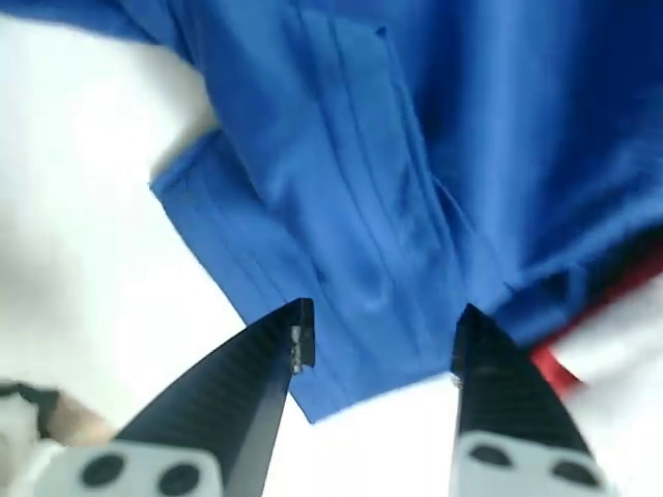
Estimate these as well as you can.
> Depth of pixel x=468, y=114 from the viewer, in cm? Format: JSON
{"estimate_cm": 13.7}
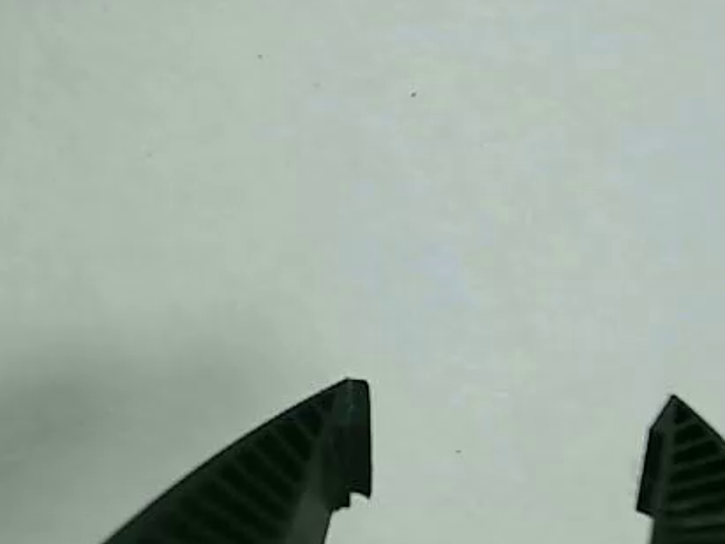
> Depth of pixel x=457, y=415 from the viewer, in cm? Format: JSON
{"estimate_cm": 19.0}
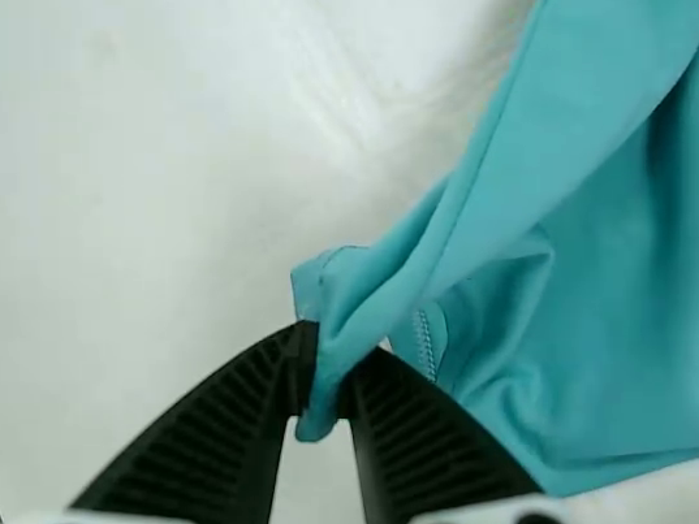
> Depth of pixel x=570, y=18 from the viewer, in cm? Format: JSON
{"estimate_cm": 15.9}
